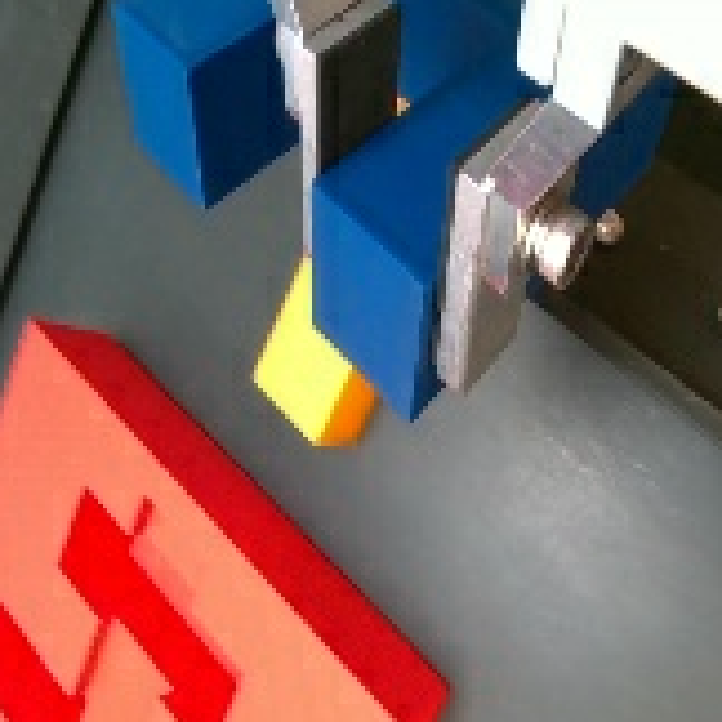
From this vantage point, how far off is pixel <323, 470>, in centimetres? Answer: Maybe 32.2 cm.
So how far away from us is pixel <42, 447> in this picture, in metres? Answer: Roughly 0.327 m.
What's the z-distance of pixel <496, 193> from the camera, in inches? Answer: Its depth is about 4.6 in.
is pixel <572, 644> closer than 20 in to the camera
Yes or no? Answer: yes
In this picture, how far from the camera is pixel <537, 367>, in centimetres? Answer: Maybe 28.2 cm.
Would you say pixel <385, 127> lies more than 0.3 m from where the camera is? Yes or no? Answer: no
